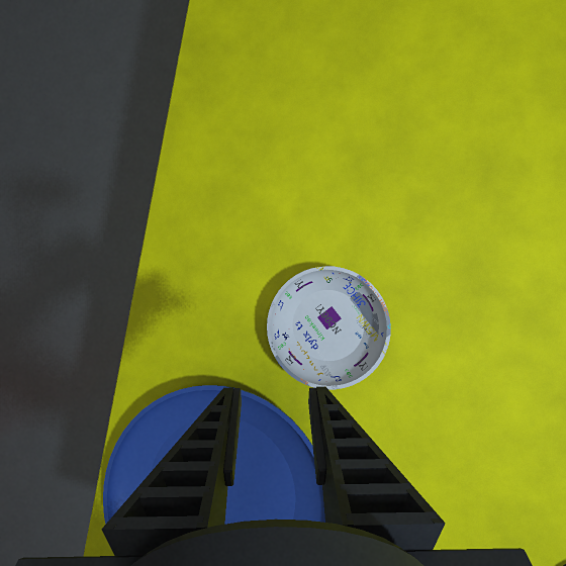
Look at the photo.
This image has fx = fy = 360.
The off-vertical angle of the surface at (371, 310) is 45 degrees.
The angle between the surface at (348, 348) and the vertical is 88 degrees.
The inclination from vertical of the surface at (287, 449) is 70 degrees.
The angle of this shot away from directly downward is 9 degrees.
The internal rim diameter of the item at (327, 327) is 11 centimetres.
